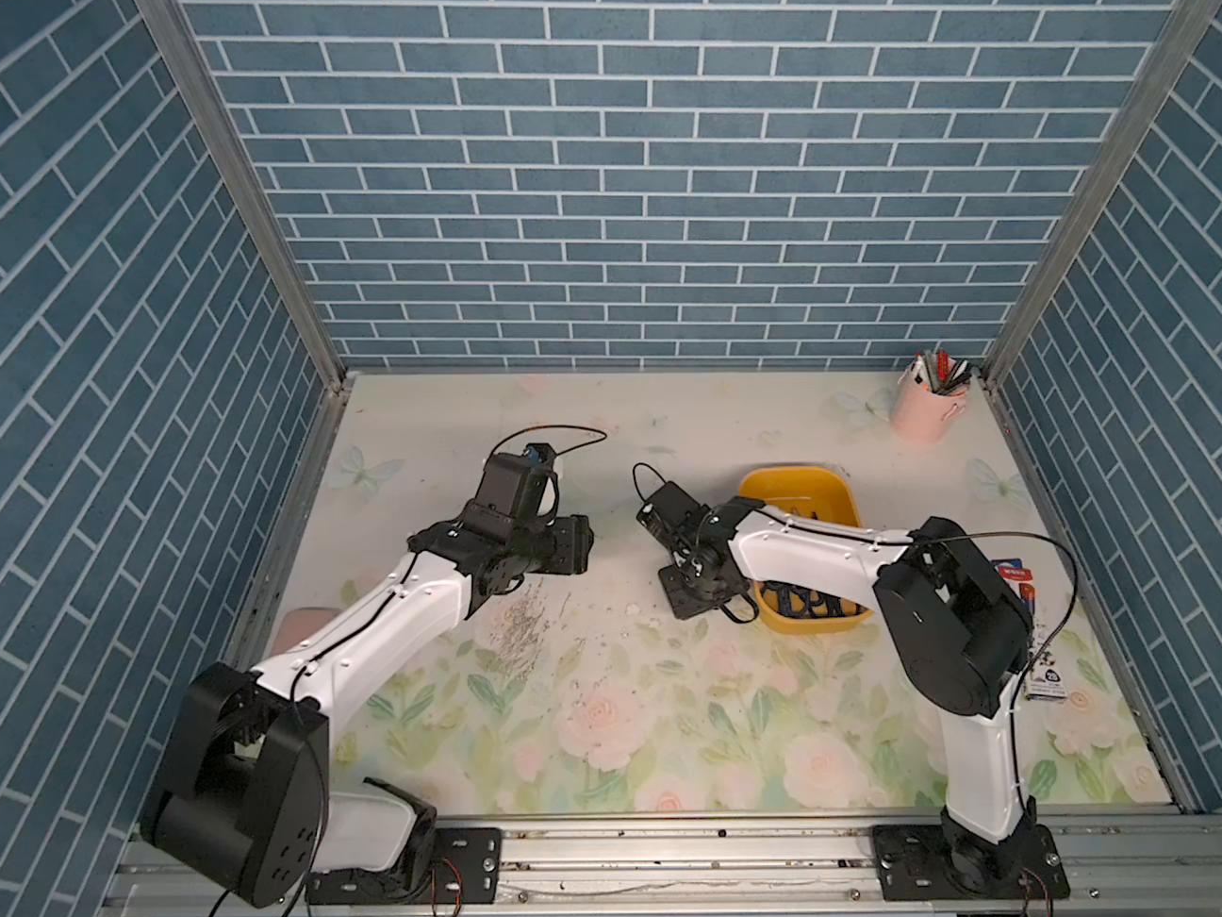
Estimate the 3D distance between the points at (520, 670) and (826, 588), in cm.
45.7
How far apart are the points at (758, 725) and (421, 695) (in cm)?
42.3
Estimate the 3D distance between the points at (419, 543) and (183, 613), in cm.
46.6
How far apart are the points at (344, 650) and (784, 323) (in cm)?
90.8
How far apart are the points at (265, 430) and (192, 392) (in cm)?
19.0
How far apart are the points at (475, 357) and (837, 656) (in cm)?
78.5
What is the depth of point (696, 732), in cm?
84.8
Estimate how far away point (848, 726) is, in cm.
85.5
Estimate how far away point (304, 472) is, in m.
1.157
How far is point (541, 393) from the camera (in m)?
1.213
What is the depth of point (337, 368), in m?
1.246
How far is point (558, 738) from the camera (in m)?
0.843
